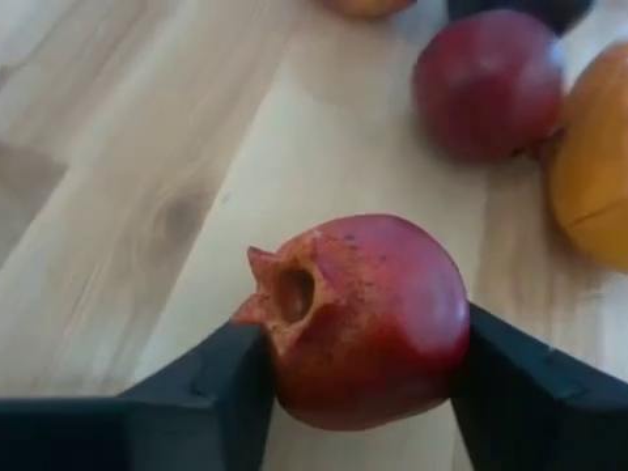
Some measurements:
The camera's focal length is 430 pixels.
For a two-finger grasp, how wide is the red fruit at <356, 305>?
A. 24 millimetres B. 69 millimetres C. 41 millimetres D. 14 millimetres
C
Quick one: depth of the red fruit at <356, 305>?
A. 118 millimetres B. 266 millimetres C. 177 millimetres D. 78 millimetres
D
